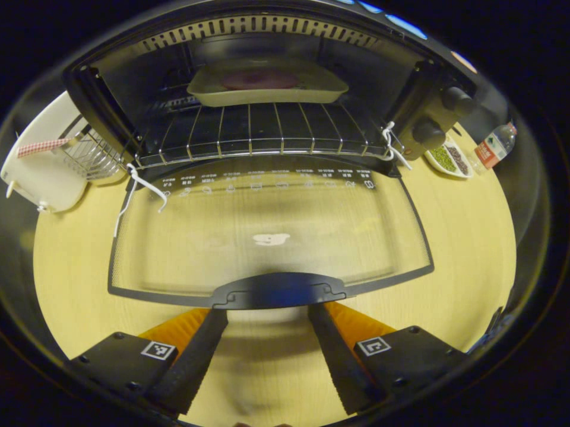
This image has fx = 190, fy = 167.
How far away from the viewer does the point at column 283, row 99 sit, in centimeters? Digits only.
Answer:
15.6
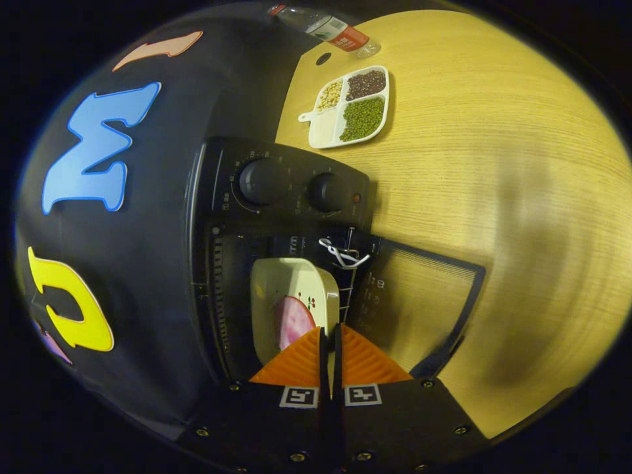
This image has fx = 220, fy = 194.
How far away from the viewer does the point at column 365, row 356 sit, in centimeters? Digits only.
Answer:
9.6
